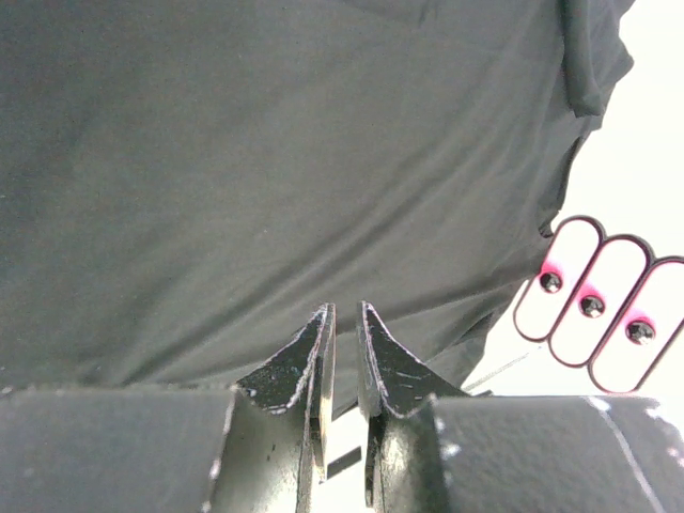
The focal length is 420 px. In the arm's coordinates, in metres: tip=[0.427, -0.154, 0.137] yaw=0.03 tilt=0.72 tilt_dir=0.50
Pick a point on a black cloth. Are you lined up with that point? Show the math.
Black cloth: pixel (221, 168)
Spot straight below the gripper: (207, 195)
Gap right in the picture ≈ 0.010 m
Gap up in the picture ≈ 0.014 m
Picture right, in the arm's axes = (cos(yaw), sin(yaw)) = (cos(0.03), sin(0.03)) = (1.000, 0.030)
Picture up, in the arm's axes = (-sin(yaw), cos(yaw)) = (-0.030, 1.000)
Move = gap right · picture right + gap up · picture up = 0.010 · (1.000, 0.030) + 0.014 · (-0.030, 1.000) = (0.010, 0.014) m
Target = tip + move = (0.427, -0.154) + (0.010, 0.014) = (0.437, -0.140) m
Distance to move = √(0.010² + 0.014²) = 0.017 m
Lined up (within 0.02 m)? 0.017 < 0.02, so yes
